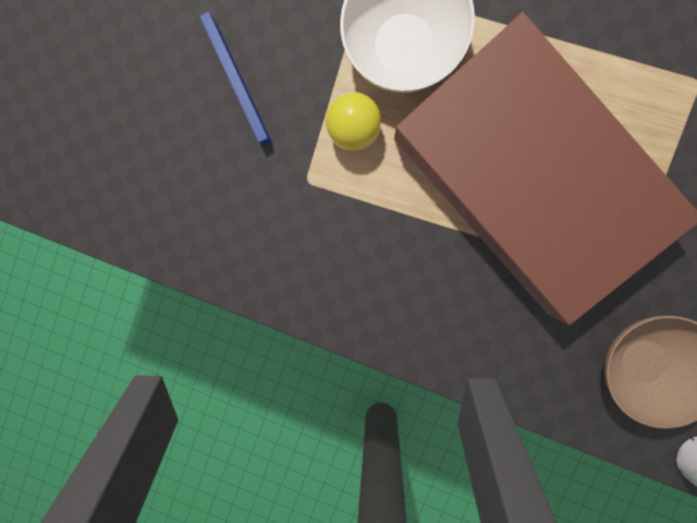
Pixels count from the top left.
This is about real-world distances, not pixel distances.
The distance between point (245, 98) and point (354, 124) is 13 cm.
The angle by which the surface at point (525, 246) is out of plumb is 90 degrees.
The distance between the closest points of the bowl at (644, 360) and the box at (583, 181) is 5 cm.
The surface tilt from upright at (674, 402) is 47 degrees.
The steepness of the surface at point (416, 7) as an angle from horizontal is 37 degrees.
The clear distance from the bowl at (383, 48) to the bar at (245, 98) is 11 cm.
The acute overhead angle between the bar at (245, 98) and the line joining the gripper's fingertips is 65 degrees.
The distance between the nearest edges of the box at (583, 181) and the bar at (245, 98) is 14 cm.
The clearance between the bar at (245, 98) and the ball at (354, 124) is 7 cm.
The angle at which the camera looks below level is 84 degrees.
